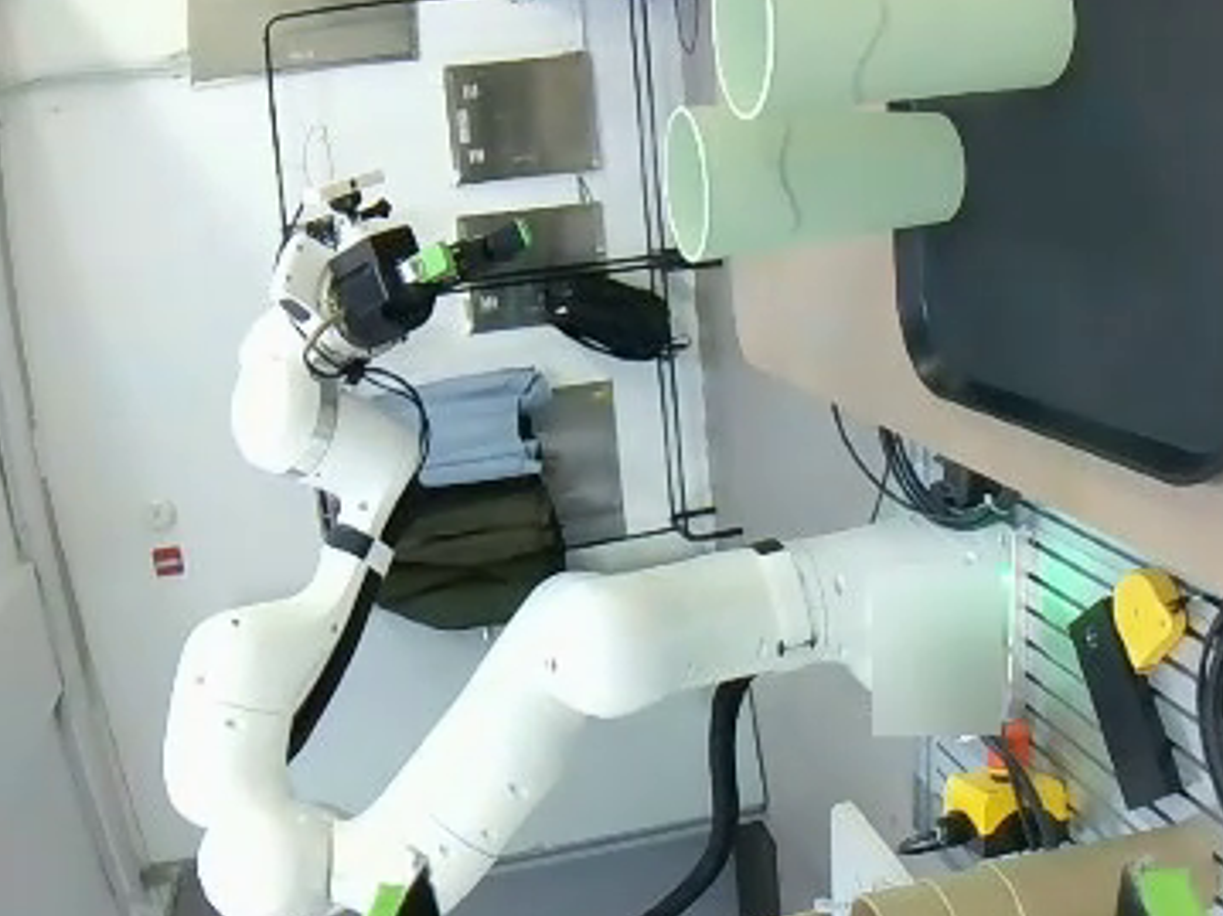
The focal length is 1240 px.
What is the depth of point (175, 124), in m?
3.823
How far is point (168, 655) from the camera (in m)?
4.295
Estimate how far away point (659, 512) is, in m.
4.659
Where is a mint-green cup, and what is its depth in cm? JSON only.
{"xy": [836, 171], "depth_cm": 64.4}
